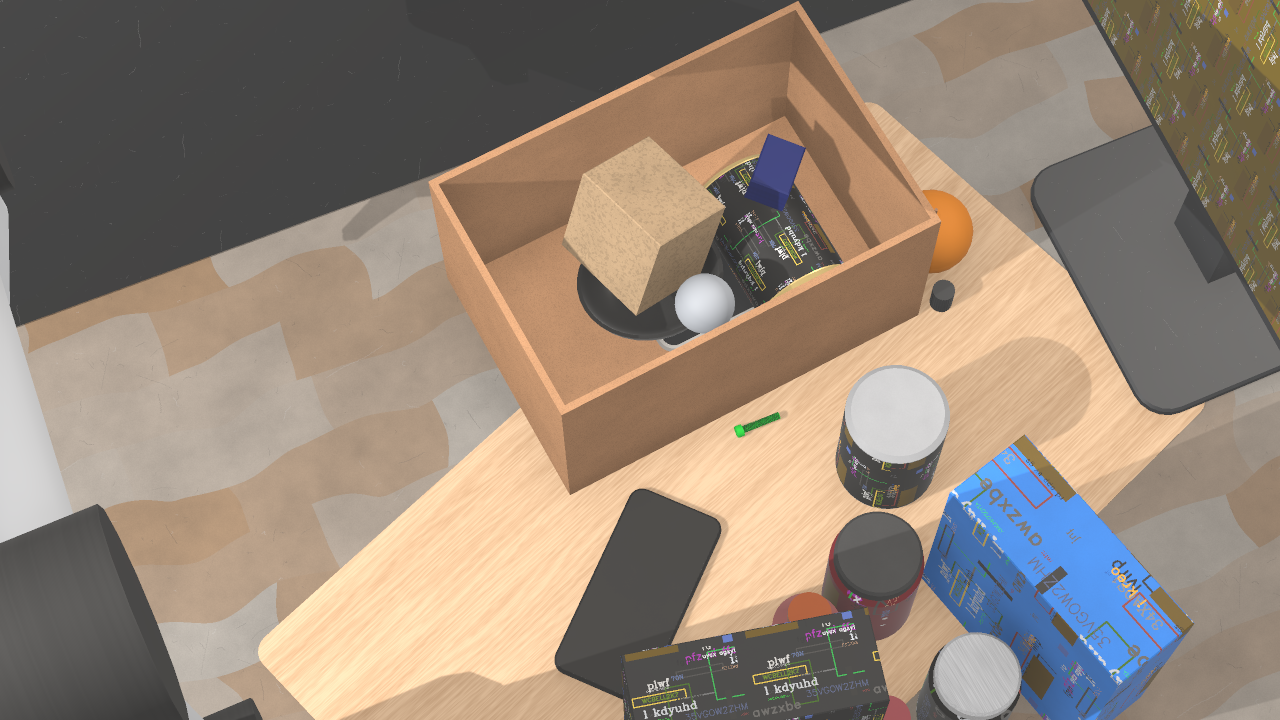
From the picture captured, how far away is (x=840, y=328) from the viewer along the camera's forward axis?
183.8 cm

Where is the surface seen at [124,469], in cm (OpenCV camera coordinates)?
(-38.4, 8.2, 186.5)

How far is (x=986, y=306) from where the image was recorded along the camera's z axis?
6.255 feet

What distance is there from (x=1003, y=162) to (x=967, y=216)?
91mm

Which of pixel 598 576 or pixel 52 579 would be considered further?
pixel 598 576

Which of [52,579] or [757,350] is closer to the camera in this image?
[52,579]

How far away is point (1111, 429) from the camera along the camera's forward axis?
1.869 metres

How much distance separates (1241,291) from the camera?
189.9 centimetres

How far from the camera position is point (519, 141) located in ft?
5.813

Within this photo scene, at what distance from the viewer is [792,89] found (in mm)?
1911

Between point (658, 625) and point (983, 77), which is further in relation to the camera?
point (983, 77)

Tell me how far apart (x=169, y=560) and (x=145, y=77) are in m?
0.396

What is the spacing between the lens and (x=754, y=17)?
2.288m

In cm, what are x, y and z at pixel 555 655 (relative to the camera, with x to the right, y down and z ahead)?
(-6.1, 21.3, 180.1)

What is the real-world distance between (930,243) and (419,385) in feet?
1.318

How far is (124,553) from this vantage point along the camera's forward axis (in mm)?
1095

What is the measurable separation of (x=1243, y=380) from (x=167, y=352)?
81.0 cm
